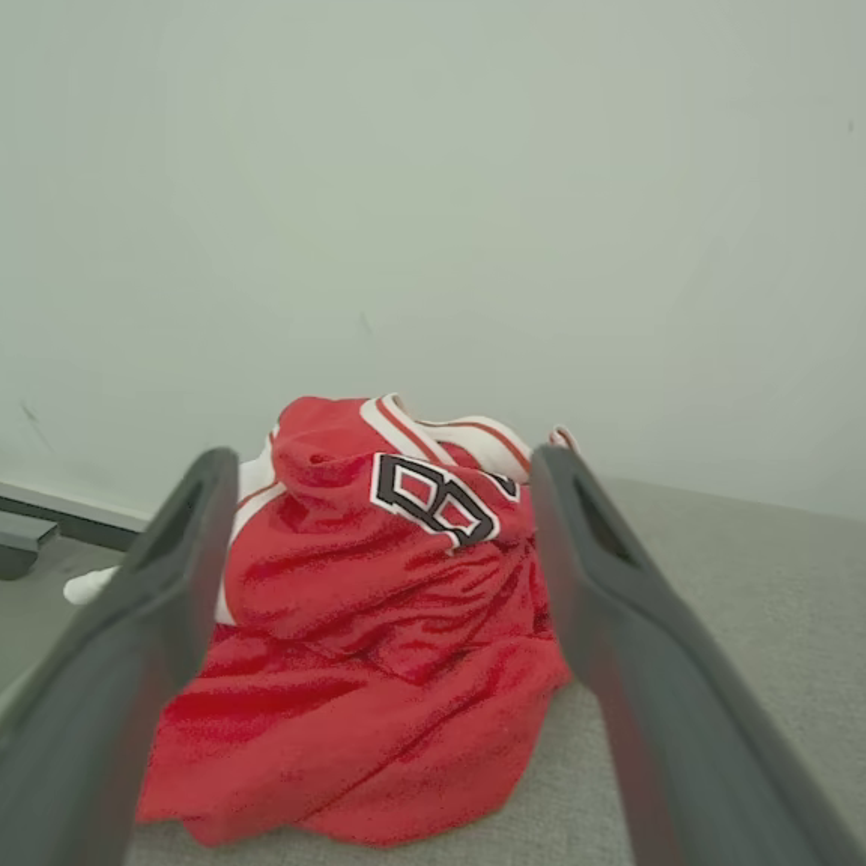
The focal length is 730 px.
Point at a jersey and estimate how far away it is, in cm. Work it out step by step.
Location: (378, 659)
Edges: (321, 834), (452, 420)
Size in pixels = sqrt((452 - 321)**2 + (834 - 420)**2) = 434 px
Actual size ~ 16.5 cm
Distance = focal length * actual size / size in pixels = 730 * 16.5 / 434 = 27.8 cm
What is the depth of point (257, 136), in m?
0.711
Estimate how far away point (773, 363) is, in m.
0.628
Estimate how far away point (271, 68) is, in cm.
68.6
